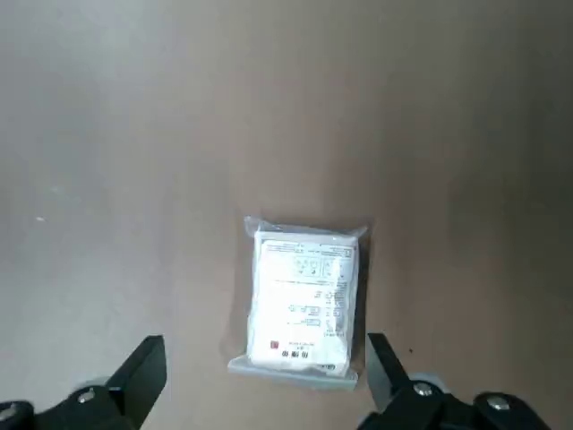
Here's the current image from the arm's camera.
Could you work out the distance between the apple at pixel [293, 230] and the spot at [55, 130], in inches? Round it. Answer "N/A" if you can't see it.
N/A
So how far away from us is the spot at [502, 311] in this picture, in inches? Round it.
10 inches
